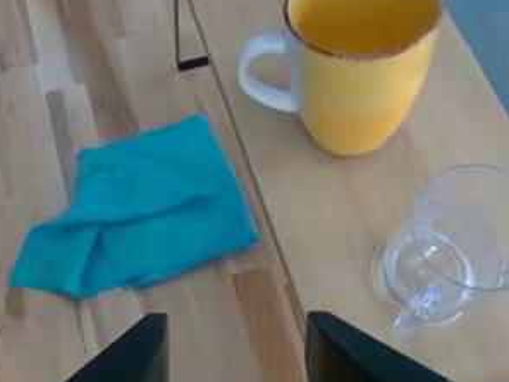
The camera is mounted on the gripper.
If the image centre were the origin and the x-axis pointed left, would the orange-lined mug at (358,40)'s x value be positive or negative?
negative
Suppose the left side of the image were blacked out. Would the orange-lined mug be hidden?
no
